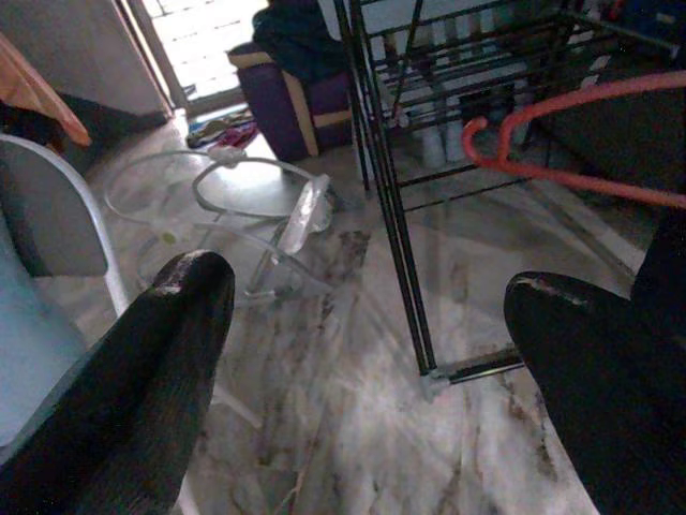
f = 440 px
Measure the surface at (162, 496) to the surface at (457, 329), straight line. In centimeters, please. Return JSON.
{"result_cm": 98}
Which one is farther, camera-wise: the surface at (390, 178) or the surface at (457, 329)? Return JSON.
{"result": "surface at (457, 329)"}
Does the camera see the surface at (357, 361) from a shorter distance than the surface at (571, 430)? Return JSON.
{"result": false}
